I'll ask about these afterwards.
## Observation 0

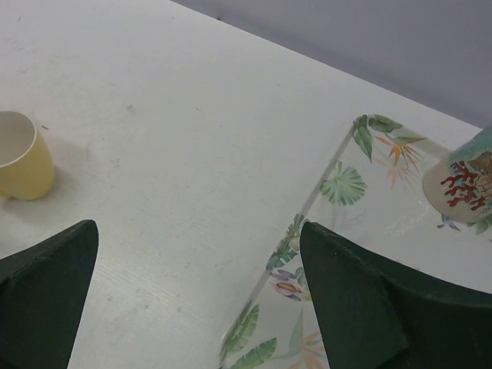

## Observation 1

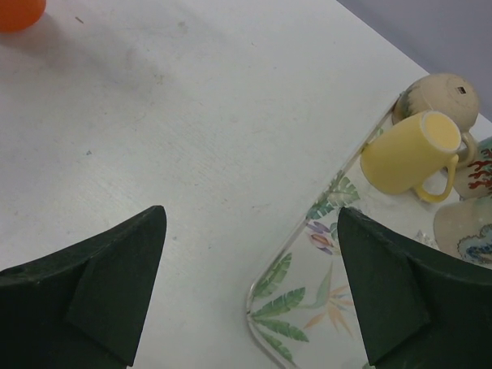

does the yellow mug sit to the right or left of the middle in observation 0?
left
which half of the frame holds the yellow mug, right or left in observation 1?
right
